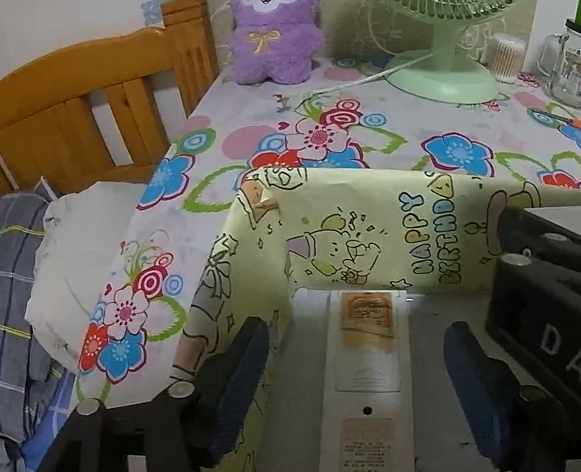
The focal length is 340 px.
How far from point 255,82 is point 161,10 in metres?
0.214

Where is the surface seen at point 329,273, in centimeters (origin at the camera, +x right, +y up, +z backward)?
(2.2, -2.2, -19.2)

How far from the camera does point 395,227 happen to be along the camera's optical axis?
6.22 inches

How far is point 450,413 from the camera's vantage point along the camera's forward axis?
0.151 metres

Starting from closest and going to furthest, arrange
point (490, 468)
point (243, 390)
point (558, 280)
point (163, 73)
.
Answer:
point (558, 280) → point (243, 390) → point (490, 468) → point (163, 73)

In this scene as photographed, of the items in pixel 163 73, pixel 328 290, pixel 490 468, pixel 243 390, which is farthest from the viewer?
pixel 163 73

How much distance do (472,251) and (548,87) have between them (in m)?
0.466

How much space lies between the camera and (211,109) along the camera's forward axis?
1.396 feet

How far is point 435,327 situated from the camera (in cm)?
18.6

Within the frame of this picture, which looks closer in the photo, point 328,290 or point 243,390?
point 243,390

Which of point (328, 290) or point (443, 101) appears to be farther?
point (443, 101)

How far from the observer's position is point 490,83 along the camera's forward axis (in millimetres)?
390

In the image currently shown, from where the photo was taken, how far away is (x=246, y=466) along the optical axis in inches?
4.92

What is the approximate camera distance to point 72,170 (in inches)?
26.65

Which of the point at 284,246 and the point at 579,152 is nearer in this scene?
the point at 284,246

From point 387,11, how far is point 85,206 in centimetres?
55.5

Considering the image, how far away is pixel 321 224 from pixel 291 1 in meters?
0.376

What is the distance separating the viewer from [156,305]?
9.15 inches

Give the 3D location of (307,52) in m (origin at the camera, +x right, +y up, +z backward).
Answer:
(0.015, 0.255, -0.425)

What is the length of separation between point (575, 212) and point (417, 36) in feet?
1.660

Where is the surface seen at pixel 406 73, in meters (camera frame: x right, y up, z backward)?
(0.152, 0.226, -0.409)

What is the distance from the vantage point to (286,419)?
161 millimetres

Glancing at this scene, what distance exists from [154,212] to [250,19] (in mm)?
295
